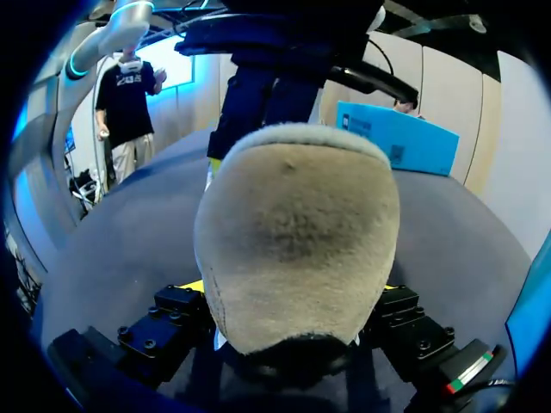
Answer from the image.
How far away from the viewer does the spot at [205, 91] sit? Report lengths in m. around 1.47 meters
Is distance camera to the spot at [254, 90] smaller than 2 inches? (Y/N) N
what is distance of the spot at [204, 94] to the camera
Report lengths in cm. around 148 centimeters
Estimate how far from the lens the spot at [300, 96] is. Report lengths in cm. around 7 centimeters
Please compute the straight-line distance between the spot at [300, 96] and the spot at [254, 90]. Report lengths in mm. around 22 millimeters
